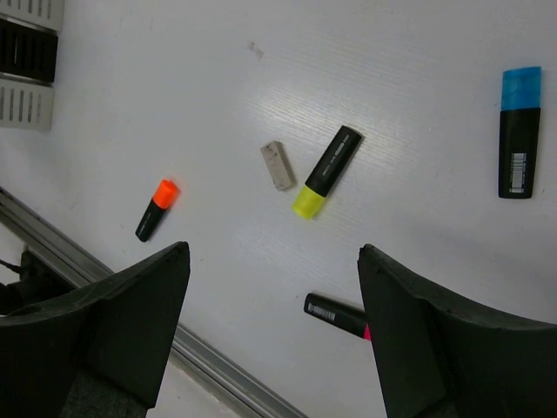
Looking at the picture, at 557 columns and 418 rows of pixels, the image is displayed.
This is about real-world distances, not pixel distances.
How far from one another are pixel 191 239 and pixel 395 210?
274 millimetres

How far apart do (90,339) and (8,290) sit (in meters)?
0.646

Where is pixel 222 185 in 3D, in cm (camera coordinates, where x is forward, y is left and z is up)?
(43.4, 8.1, 2.6)

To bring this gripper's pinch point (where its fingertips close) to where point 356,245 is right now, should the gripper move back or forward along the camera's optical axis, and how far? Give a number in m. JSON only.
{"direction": "forward", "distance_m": 0.212}

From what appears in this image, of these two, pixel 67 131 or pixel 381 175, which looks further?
pixel 67 131

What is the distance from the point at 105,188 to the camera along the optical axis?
1.776 ft

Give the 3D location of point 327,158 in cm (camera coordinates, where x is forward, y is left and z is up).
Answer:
(35.1, -4.3, 4.9)

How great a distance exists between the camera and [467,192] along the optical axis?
0.307 metres

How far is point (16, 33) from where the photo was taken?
19.89 inches

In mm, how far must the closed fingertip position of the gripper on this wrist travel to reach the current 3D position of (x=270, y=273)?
274

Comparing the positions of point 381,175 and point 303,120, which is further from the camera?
point 303,120

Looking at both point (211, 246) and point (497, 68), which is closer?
point (497, 68)

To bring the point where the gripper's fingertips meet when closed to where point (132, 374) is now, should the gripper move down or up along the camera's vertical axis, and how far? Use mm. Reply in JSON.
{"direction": "down", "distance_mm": 29}

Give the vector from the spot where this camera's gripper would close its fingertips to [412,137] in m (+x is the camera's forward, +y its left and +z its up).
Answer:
(0.175, -0.126, 0.085)

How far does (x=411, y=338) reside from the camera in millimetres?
86

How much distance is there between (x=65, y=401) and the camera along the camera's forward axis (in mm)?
71

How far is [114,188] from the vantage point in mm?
532

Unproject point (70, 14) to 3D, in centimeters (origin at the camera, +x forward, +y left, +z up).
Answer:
(53.6, 34.3, 30.5)

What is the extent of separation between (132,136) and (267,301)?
12.20 inches

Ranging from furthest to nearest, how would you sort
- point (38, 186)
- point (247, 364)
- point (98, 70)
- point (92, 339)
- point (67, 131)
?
point (38, 186) > point (67, 131) > point (98, 70) > point (247, 364) > point (92, 339)

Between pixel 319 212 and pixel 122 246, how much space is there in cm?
34.3

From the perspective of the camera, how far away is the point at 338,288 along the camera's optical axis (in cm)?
37.5

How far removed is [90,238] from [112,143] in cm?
17.4

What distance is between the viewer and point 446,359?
67mm

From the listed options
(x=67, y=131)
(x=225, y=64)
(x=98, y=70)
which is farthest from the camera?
(x=67, y=131)

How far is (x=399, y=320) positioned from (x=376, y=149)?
26.8cm

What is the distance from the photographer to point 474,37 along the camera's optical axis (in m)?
0.292
